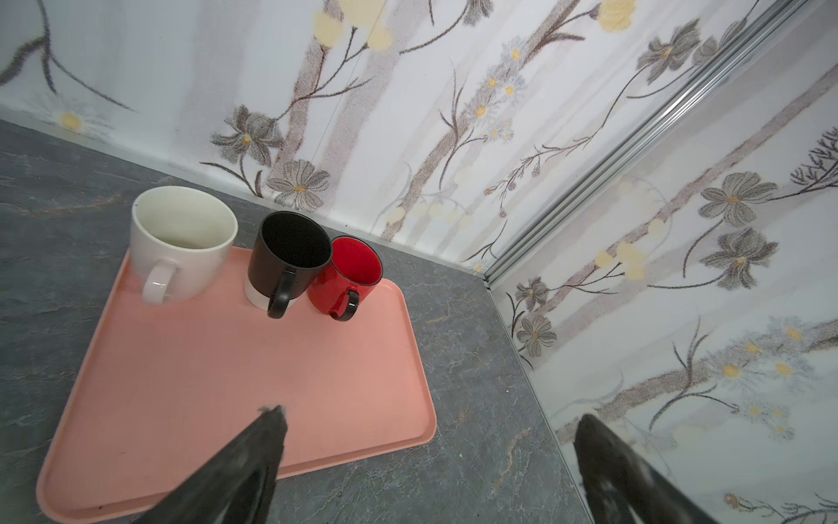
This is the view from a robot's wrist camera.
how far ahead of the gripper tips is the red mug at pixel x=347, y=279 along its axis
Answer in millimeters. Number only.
277

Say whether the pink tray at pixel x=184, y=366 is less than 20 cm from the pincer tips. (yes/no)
no

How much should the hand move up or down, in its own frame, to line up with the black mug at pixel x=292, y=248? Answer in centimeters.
down 7.8

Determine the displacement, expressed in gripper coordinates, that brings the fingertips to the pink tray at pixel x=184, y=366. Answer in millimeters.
left 247, then down 137, then forward 162

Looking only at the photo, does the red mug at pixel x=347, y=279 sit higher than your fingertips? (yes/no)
yes

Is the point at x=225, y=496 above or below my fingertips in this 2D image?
below

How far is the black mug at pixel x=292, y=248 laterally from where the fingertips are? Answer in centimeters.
left 18.1

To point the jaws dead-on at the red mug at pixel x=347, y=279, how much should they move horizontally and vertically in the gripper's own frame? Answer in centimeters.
left 10.4, then down 10.9

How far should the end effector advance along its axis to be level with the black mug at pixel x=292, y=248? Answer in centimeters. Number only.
30.2

